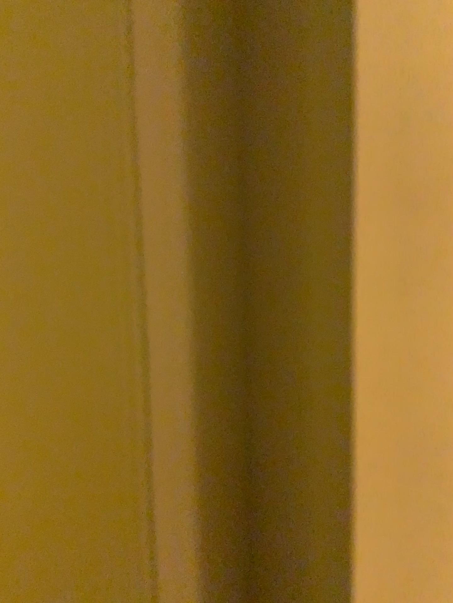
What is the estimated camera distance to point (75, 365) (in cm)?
57

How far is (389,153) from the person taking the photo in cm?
48

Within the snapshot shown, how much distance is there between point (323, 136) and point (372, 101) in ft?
0.20

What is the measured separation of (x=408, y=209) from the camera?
1.97 feet

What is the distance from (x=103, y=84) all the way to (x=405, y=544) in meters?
0.63

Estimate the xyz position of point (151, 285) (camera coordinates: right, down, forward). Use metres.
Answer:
(-0.07, -0.01, 0.47)

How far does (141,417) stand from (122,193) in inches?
8.6

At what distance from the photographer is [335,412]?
501mm

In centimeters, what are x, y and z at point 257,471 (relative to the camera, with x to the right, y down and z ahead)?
(4, 20, 57)

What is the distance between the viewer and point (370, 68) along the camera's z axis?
0.50 m

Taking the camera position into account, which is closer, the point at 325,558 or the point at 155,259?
the point at 155,259

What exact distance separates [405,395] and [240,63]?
0.43 m

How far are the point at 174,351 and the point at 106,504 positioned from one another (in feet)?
0.65

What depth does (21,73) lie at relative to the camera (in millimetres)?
581

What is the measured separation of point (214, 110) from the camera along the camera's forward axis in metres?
0.52

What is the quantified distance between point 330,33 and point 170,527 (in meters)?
0.51

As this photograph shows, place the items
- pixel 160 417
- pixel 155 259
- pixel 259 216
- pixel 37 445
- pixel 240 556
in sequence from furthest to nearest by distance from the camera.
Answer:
pixel 37 445 > pixel 240 556 > pixel 259 216 > pixel 160 417 > pixel 155 259

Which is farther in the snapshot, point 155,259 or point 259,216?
point 259,216

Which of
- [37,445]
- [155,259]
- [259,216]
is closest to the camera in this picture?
[155,259]

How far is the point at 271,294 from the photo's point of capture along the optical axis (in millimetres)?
529

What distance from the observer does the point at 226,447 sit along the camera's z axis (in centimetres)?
53

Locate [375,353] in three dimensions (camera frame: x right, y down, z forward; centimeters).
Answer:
(14, 6, 49)
